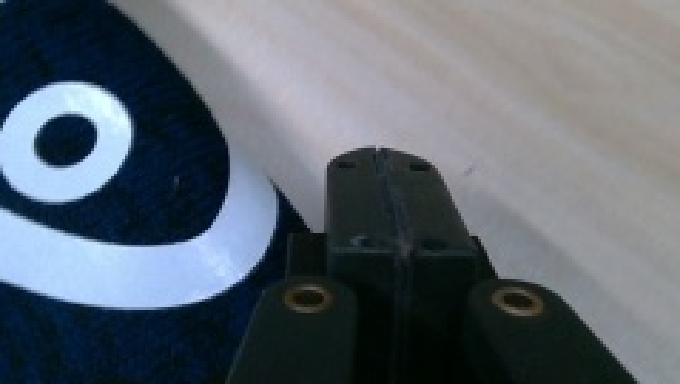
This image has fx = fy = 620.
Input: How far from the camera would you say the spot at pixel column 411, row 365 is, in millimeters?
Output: 79mm or so.
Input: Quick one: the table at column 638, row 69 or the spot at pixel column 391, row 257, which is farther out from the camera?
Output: The table at column 638, row 69 is the more distant one.
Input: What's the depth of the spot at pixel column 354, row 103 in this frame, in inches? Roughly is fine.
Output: Close to 6in.
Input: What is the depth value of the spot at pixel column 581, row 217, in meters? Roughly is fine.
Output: The camera is 0.13m from the spot at pixel column 581, row 217.
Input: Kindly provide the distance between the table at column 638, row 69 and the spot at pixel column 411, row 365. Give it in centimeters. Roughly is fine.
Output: It's about 10cm.
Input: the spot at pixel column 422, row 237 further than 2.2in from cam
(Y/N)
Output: Y
